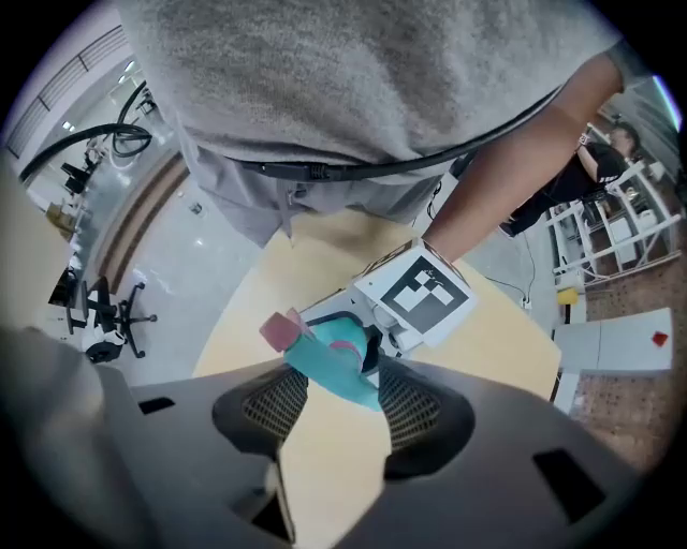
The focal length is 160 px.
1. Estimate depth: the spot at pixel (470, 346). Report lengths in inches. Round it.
It's about 11 inches away.
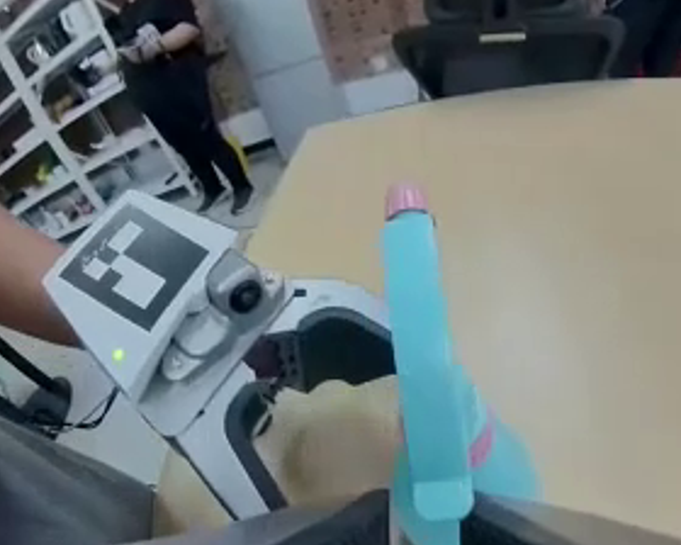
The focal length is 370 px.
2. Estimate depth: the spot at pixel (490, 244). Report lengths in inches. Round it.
It's about 15 inches away.
